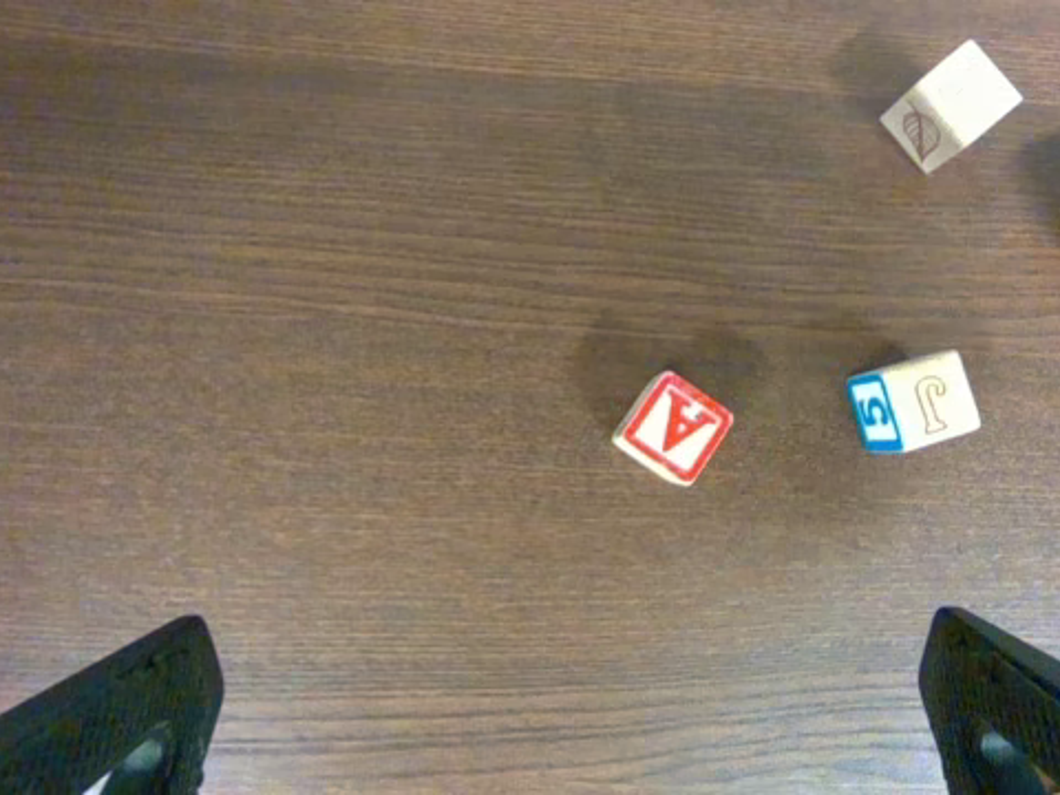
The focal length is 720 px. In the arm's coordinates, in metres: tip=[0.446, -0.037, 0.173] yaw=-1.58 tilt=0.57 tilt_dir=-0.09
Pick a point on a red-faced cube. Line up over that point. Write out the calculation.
Red-faced cube: at (670, 433)
Going straight down, the gripper lands at: (548, 541)
Offset right in the picture ≈ 0.042 m
Offset up in the picture ≈ 0.039 m
Picture right, in the arm's axes = (cos(yaw), sin(yaw)) = (cos(-1.58), sin(-1.58)) = (-0.009, -1.000)
Picture up, in the arm's axes = (-sin(yaw), cos(yaw)) = (1.000, -0.009)
Move = offset right × picture right + offset up × picture up = 0.042 × (-0.009, -1.000) + 0.039 × (1.000, -0.009) = (0.039, -0.042) m
New position = tip + move = (0.446, -0.037) + (0.039, -0.042) = (0.485, -0.079) m
Length of the move = √(0.039² + (-0.042)²) = 0.057 m
Already lined up (within 0.02 m)? 0.057 ≥ 0.02, so no
